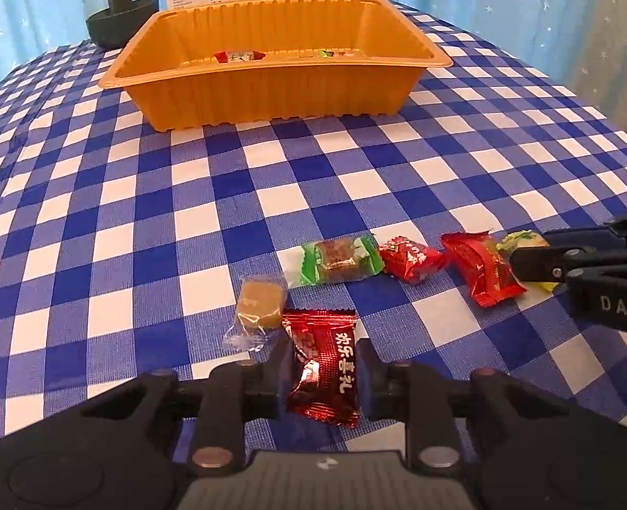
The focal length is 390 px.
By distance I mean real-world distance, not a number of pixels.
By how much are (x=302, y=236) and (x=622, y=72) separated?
1207mm

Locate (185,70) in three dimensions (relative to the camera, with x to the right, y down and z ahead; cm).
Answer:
(-9.1, -13.0, 24.1)

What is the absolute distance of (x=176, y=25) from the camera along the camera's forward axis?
1.205ft

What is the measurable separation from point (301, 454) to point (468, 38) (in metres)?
0.582

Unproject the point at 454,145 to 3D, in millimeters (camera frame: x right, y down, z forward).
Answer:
(112, -88, 287)

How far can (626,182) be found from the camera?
10.32 inches

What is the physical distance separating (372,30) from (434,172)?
0.231 meters

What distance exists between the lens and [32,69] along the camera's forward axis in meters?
0.496

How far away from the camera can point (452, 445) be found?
0.062 metres

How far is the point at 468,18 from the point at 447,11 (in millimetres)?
56

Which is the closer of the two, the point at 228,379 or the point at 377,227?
the point at 228,379

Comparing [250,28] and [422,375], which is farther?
[250,28]

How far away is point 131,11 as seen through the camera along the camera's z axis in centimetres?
45.7

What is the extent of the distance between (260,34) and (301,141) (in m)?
0.204

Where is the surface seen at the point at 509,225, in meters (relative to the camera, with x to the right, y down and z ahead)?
(0.126, -0.019, 0.227)

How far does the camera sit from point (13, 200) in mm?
251

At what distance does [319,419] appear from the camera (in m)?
0.144

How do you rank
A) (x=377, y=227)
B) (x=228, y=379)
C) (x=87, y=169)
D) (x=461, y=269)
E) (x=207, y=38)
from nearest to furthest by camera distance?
(x=228, y=379)
(x=461, y=269)
(x=377, y=227)
(x=87, y=169)
(x=207, y=38)

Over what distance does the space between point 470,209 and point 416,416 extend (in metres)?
0.193

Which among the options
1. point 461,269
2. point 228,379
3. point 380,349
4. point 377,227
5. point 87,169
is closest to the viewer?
point 228,379

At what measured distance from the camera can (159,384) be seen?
8.6 cm

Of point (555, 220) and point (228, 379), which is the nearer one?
point (228, 379)

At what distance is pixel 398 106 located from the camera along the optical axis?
1.018ft
